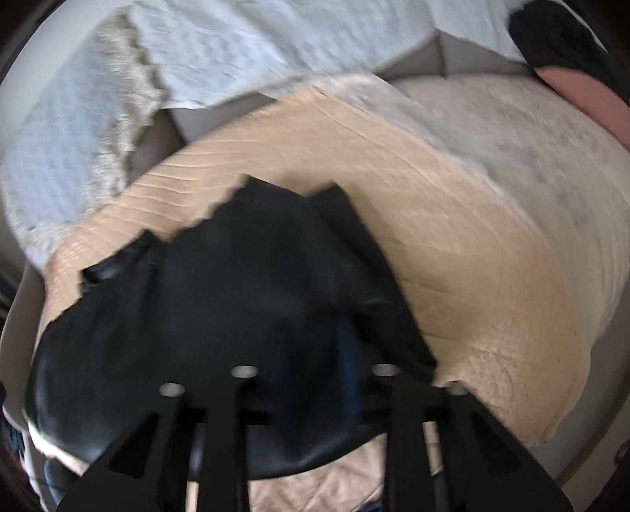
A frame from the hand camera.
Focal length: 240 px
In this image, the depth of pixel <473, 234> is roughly 19.3 centimeters.
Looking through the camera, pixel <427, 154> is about 25.1 centimeters away.
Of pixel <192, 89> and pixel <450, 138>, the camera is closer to pixel <450, 138>.
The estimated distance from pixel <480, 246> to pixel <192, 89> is 56.2 centimeters.
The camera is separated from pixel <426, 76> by 41.7 centimeters.
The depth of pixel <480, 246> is 18.7 centimeters.
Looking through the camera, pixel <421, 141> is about 26.7 centimeters away.
